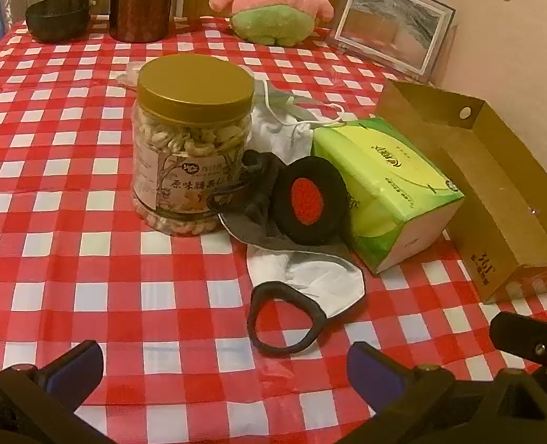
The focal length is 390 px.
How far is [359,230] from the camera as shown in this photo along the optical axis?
13.75 inches

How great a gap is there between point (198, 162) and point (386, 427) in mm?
255

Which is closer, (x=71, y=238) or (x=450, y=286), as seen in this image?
(x=71, y=238)

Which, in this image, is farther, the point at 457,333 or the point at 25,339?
the point at 457,333

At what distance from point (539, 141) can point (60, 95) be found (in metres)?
0.698

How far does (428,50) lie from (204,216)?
58.2 cm

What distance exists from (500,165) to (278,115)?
1.346 feet

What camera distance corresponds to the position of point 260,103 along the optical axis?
37.6 cm

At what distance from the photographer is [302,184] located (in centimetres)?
35.6

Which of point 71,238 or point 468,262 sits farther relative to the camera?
point 468,262

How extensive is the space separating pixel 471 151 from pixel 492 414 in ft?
1.931

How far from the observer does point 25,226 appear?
31.2cm

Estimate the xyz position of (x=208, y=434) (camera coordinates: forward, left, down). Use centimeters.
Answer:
(23.2, 4.0, 14.1)

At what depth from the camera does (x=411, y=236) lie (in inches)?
13.04

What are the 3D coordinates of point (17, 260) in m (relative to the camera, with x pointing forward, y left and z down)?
(0.287, 0.219, 0.030)

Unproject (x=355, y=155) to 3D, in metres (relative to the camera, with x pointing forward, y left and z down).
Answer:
(0.342, -0.073, -0.059)

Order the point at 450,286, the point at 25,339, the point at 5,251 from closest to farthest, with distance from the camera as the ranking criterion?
the point at 25,339 < the point at 5,251 < the point at 450,286

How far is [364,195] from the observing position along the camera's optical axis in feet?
1.085

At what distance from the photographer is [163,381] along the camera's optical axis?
25.2cm

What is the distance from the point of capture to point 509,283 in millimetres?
341

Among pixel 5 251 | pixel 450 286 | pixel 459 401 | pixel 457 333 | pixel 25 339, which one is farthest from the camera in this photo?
pixel 450 286

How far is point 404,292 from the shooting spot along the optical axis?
35.1 centimetres

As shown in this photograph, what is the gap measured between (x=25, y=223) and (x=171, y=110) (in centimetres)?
18.4
